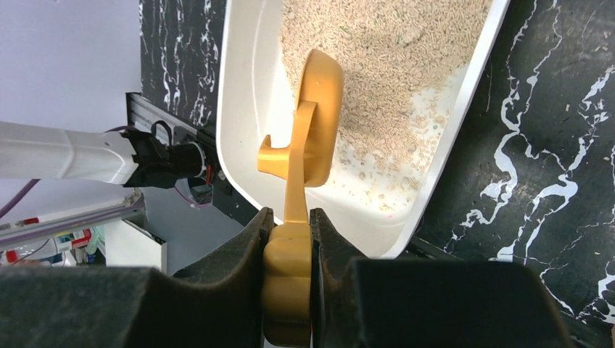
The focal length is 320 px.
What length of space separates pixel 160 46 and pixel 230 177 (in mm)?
380

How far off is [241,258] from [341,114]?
298 millimetres

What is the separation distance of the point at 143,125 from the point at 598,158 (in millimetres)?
797

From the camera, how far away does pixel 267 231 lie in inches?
4.81

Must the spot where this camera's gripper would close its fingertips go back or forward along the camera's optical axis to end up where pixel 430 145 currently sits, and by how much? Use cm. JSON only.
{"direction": "forward", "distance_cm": 16.0}

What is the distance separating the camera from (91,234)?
0.966m

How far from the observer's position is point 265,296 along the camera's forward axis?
96 mm

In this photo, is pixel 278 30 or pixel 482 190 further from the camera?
pixel 278 30

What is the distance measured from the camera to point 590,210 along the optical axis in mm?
242

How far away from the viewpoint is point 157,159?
1.583 feet

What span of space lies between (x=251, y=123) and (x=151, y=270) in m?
0.445

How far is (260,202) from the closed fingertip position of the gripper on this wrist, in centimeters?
23.5

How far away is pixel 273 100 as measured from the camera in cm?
43.7

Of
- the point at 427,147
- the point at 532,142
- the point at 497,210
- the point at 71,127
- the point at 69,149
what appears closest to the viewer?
the point at 532,142

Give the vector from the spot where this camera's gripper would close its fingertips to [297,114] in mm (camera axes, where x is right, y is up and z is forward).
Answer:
(1, 56, 45)

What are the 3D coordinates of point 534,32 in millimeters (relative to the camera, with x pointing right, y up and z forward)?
(178, 114, 245)

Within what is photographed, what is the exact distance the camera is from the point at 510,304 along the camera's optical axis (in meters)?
0.031

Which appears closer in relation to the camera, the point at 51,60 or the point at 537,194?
the point at 537,194

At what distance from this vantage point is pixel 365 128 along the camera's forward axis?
34.8cm

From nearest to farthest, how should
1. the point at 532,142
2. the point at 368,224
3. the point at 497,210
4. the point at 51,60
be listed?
the point at 532,142
the point at 497,210
the point at 368,224
the point at 51,60

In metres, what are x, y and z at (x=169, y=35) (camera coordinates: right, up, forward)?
(-0.263, 0.268, 0.591)

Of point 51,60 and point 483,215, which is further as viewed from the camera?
point 51,60

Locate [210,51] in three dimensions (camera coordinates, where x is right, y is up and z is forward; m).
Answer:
(-0.161, 0.209, 0.517)

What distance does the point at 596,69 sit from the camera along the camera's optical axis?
22.6cm

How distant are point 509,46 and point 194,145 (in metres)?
0.485

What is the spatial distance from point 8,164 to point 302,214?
0.407 m

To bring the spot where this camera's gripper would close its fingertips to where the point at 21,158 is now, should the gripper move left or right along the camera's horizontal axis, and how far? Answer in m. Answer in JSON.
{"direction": "left", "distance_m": 0.323}
